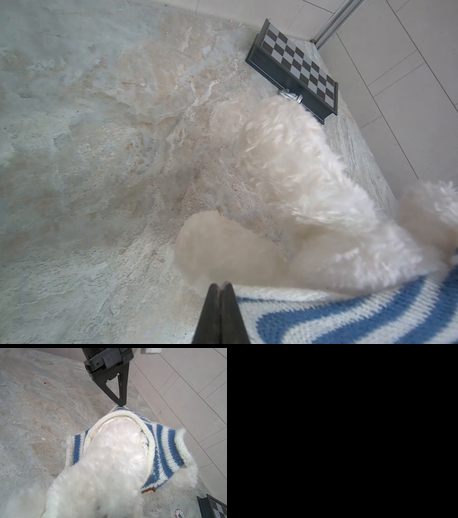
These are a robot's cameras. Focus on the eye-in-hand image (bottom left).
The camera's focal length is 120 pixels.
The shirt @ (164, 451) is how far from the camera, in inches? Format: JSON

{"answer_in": 4.7}

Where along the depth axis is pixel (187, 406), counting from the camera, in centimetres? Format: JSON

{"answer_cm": 58.7}

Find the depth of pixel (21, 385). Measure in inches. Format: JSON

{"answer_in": 14.2}

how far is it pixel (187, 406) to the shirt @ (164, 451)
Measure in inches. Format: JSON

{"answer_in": 22.7}

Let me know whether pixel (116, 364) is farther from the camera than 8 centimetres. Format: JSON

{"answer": true}

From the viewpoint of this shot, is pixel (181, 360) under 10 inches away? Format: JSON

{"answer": false}

